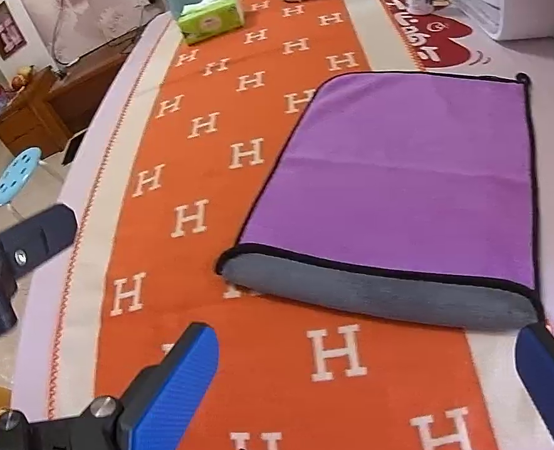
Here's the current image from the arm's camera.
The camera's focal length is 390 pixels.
For this image, is the camera closer to pixel <522, 116> or not, when compared with pixel <531, 46>? Return JSON. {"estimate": true}
Is pixel <177, 109> less than 0.42 m out from the lens? Return JSON. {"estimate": false}
Please report the distance between the lens and pixel <269, 72>. (in m) Return JSON. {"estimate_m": 0.591}
Can you tell me whether pixel <435, 165> or pixel <352, 344> is closer to the camera? Return JSON. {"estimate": "pixel <352, 344>"}
I want to know how far pixel <222, 175> is from the camera. (in m) Return JSON. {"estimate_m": 0.474}
